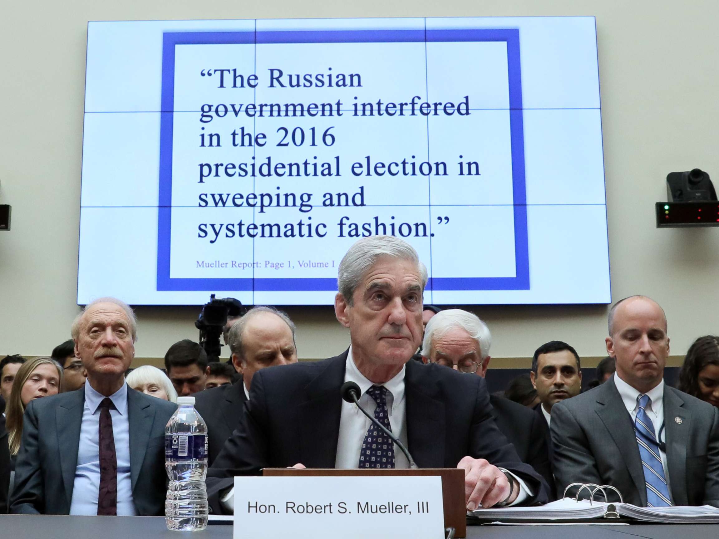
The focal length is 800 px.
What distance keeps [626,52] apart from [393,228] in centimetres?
217

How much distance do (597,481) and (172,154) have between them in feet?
12.7

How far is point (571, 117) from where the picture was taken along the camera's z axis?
5.59 meters

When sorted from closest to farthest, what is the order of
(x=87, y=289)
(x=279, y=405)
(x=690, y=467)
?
(x=279, y=405) → (x=690, y=467) → (x=87, y=289)

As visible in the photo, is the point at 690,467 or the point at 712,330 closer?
the point at 690,467

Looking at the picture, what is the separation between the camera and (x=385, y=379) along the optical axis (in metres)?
2.01

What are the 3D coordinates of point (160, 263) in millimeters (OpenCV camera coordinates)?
(-1336, -42, 5394)

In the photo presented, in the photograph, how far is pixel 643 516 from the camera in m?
1.59

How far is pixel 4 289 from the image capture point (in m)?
5.64

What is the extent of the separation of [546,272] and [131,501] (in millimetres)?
3544

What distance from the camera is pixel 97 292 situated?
5.37 meters

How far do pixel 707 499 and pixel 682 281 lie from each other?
131 inches

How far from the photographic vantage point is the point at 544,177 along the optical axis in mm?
5520

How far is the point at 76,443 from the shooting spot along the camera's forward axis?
264 centimetres

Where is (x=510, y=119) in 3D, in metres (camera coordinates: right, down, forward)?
(1.05, -1.04, 5.58)

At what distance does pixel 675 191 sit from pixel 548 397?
2423 millimetres

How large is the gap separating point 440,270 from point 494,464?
3.55 meters

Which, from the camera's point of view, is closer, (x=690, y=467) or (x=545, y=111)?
(x=690, y=467)

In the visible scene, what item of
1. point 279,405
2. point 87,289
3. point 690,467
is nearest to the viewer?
point 279,405

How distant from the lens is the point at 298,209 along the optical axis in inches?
217

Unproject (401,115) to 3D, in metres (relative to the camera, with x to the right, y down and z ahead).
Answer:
(0.29, -1.07, 5.63)

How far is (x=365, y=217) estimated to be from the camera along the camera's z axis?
549 cm

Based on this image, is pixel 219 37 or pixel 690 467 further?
pixel 219 37
